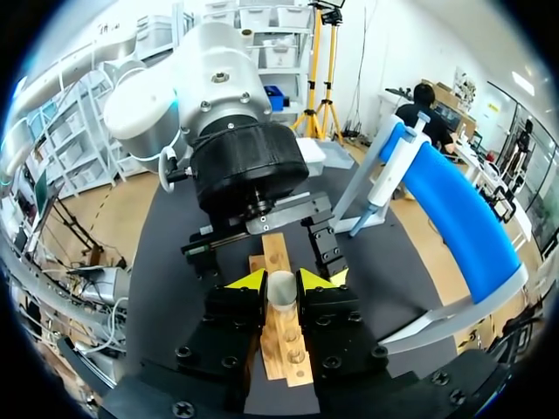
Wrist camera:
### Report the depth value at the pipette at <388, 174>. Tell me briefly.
The camera is 8.3 inches from the pipette at <388, 174>.

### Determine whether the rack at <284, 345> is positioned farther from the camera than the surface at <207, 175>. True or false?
true

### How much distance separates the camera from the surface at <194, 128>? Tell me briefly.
That's 5.6 inches.

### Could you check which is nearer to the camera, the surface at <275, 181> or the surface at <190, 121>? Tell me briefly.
The surface at <275, 181>.

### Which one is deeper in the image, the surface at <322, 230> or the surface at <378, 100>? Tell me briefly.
Probably the surface at <378, 100>.

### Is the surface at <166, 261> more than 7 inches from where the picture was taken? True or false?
true

